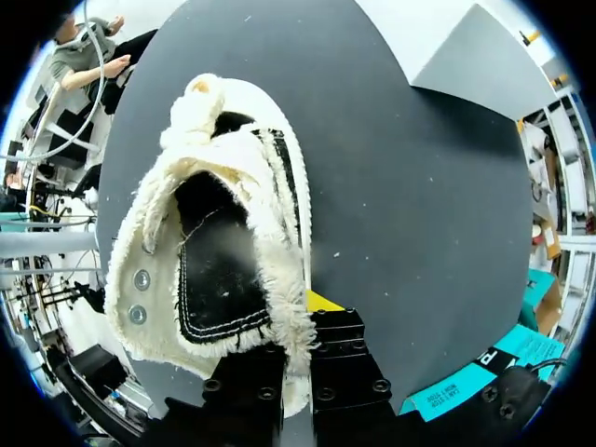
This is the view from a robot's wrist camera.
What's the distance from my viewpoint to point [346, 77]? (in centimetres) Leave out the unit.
16

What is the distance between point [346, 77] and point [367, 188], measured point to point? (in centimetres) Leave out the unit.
12

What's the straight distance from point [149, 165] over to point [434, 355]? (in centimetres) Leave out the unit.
38

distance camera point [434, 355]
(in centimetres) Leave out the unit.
15

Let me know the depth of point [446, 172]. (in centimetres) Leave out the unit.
15

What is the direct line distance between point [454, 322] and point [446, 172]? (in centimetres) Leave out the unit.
17

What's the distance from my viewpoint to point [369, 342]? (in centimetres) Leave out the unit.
15

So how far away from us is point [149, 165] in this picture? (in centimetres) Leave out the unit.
15

